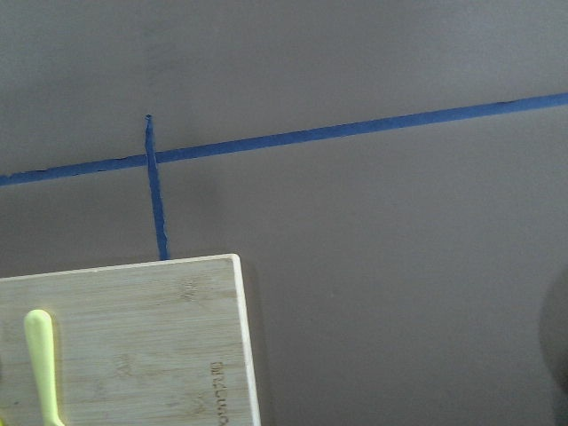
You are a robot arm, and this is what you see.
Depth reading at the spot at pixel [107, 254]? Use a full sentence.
The camera sees the spot at pixel [107, 254] at a depth of 37 centimetres.

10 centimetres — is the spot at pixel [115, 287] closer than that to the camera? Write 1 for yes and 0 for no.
0

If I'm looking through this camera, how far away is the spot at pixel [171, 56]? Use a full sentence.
The scene depth at the spot at pixel [171, 56] is 36 centimetres.

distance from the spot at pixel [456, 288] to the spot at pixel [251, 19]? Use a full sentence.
From the spot at pixel [456, 288] to the spot at pixel [251, 19] it is 29 centimetres.

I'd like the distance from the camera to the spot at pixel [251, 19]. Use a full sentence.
The depth of the spot at pixel [251, 19] is 36 centimetres.

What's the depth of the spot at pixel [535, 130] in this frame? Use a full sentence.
The spot at pixel [535, 130] sits 34 centimetres from the camera.

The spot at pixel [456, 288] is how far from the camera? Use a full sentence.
The distance between the lens and the spot at pixel [456, 288] is 34 centimetres.

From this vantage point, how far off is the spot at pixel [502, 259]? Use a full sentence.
The distance from the camera to the spot at pixel [502, 259] is 34 centimetres.

